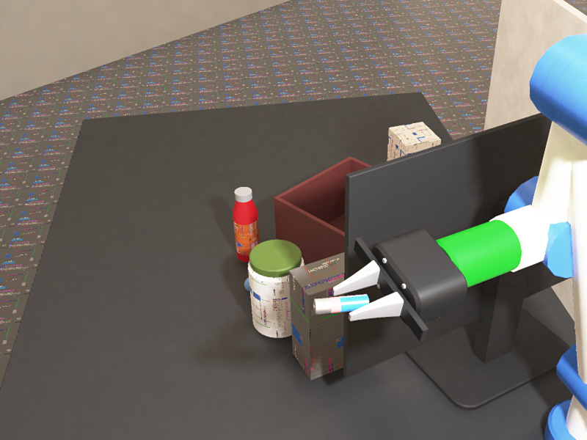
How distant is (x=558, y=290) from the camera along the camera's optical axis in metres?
1.560

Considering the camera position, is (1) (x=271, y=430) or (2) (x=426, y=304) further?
(1) (x=271, y=430)

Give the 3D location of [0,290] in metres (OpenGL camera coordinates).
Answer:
(-1.075, -0.257, -2.499)

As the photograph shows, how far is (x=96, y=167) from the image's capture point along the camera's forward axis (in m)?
1.548

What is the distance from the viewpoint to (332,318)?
3.132ft

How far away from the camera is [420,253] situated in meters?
0.648

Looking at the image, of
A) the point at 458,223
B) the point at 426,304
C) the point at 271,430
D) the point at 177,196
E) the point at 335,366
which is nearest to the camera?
the point at 426,304

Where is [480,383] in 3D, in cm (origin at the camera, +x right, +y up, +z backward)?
(26.8, -23.4, -97.4)

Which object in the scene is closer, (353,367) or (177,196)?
(353,367)

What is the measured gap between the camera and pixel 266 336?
1.082 m

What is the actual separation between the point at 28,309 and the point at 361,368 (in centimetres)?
59.5

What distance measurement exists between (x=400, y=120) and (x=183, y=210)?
2.025 feet

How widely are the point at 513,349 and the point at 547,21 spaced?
32.00 inches

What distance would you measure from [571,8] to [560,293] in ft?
2.047

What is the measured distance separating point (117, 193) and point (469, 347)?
80.9 centimetres

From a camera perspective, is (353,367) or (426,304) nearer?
(426,304)

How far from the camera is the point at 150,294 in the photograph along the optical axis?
1176mm

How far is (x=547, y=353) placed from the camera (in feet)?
3.342

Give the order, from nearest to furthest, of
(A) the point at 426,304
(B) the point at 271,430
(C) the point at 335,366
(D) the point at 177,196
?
(A) the point at 426,304 < (B) the point at 271,430 < (C) the point at 335,366 < (D) the point at 177,196

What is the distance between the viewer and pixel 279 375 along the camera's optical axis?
101.4 centimetres

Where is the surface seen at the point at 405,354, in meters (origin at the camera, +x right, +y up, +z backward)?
(0.171, -0.205, -1.040)

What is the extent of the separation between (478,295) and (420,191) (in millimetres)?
244

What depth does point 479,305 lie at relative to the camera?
3.182 feet
